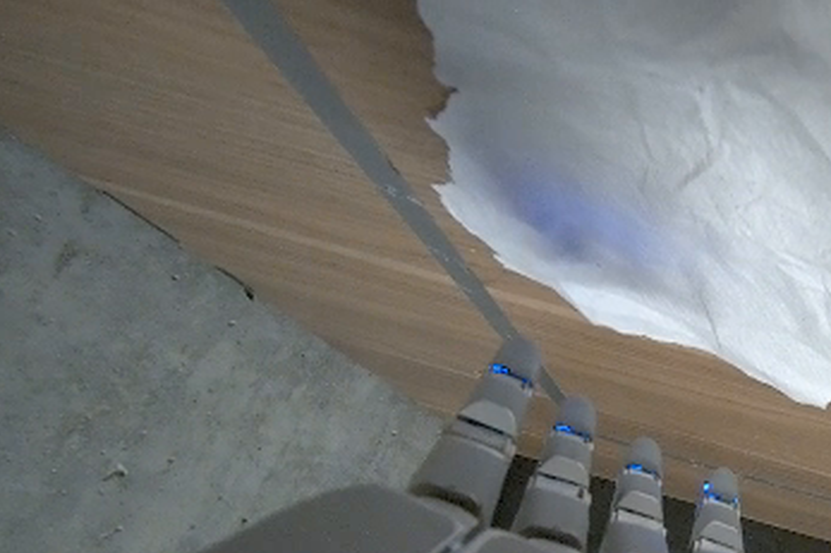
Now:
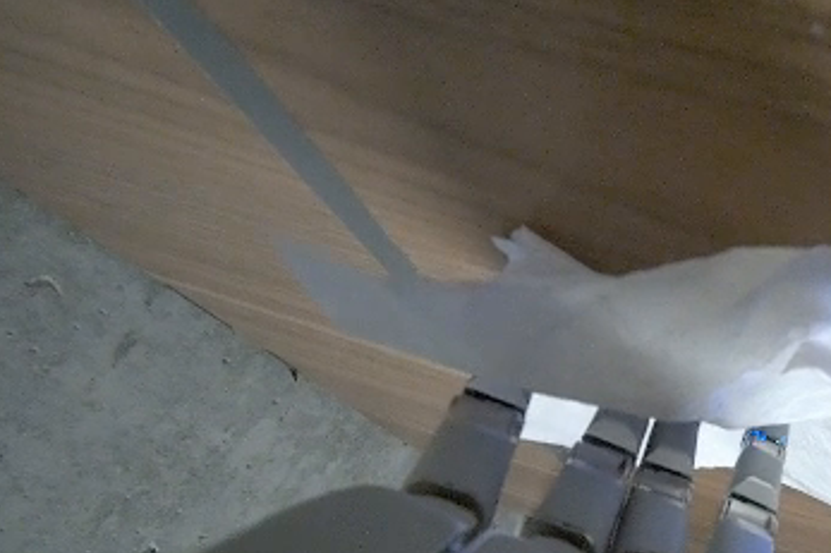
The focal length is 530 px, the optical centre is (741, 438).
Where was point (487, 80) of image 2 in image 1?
out of view
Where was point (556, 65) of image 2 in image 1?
out of view
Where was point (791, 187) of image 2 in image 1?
out of view
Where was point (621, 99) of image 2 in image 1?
out of view
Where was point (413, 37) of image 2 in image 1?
out of view
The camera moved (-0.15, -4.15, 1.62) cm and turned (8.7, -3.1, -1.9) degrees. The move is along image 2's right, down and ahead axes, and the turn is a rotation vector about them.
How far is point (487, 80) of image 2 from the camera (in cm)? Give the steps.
Same point in image 1: out of view, so can't triangulate
Estimated depth ≈ 9.3 cm
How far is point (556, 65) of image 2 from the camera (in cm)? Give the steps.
Same point in image 1: out of view, so can't triangulate
Estimated depth ≈ 8.7 cm
